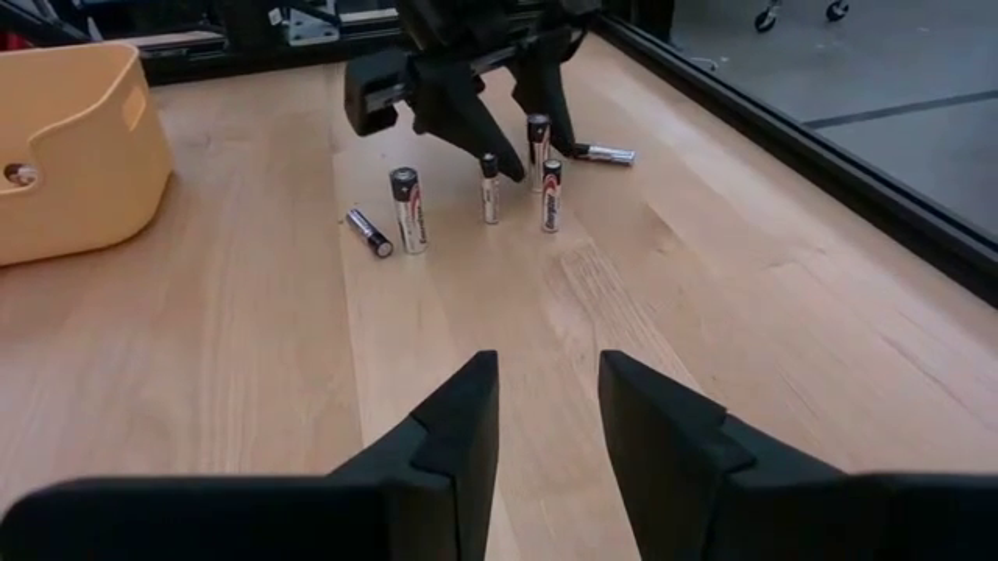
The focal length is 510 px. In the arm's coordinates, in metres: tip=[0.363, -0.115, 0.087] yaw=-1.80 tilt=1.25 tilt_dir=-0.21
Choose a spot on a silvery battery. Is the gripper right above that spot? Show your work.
Silvery battery: at (538, 123)
Going straight down, the gripper lands at: (544, 548)
Offset right in the picture ≈ 0.008 m
Offset up in the picture ≈ 0.215 m
Picture right, in the arm's axes = (cos(yaw), sin(yaw)) = (cos(-1.80), sin(-1.80)) = (-0.227, -0.974)
Picture up, in the arm's axes = (-sin(yaw), cos(yaw)) = (0.974, -0.227)
Move = offset right × picture right + offset up × picture up = 0.008 × (-0.227, -0.974) + 0.215 × (0.974, -0.227) = (0.208, -0.057) m
Target = tip + move = (0.363, -0.115) + (0.208, -0.057) = (0.571, -0.172) m
Length of the move = √(0.208² + (-0.057)²) = 0.216 m
Lined up (within 0.02 m)? 0.216 ≥ 0.02, so no
